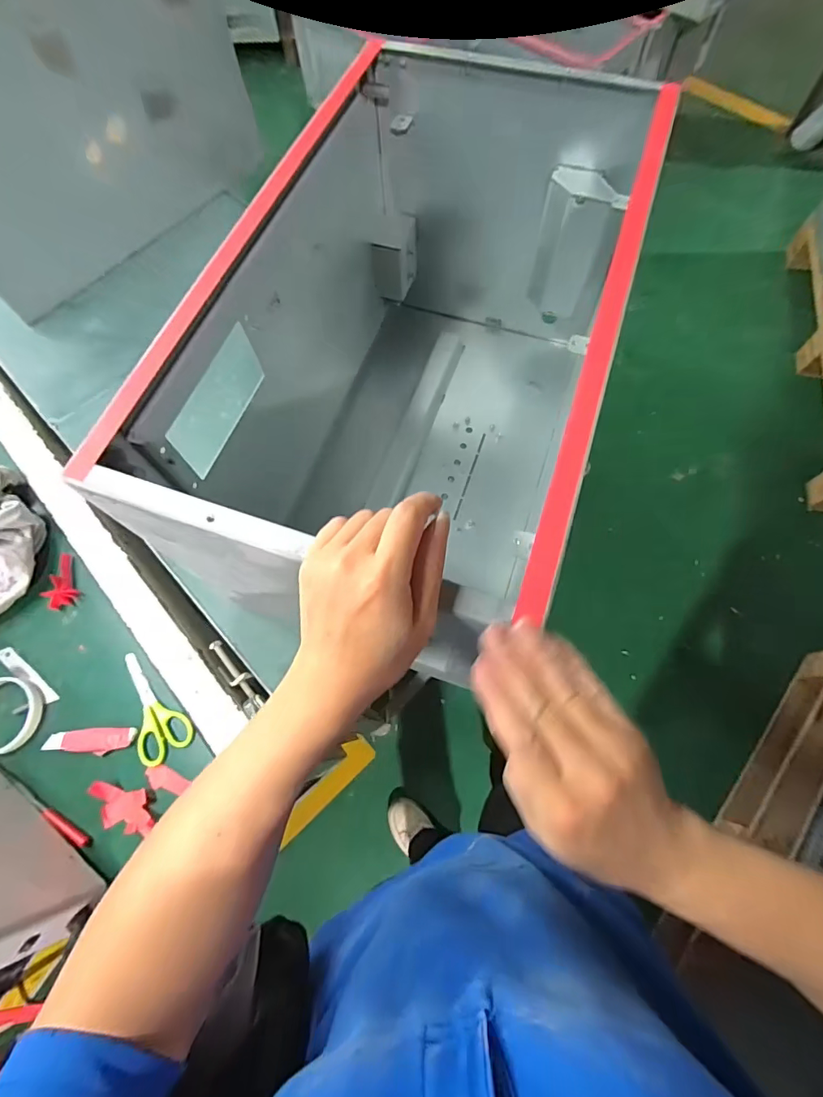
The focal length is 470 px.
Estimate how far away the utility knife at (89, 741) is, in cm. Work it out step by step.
Opposite edges: (45, 742), (133, 741)
Real span across the line of sight ≈ 9.9 cm
Span in pixels = √((133 − 45)² + (742 − 741)²) = 88 px
Depth = focal length × real span / span in pixels = 470 × 9.9 / 88 = 52.9 cm
